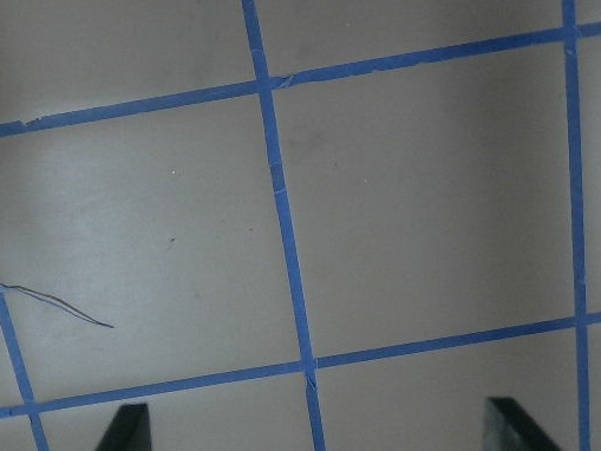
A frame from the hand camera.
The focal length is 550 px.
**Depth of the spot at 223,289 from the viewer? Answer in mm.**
460 mm.

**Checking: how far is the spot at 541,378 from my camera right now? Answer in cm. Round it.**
50 cm.

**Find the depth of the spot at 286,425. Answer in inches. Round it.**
19 in.

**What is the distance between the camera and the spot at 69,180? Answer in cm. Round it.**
43 cm.

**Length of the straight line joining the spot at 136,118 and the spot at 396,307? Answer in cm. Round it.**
26 cm.

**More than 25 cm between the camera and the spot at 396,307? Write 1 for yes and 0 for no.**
1

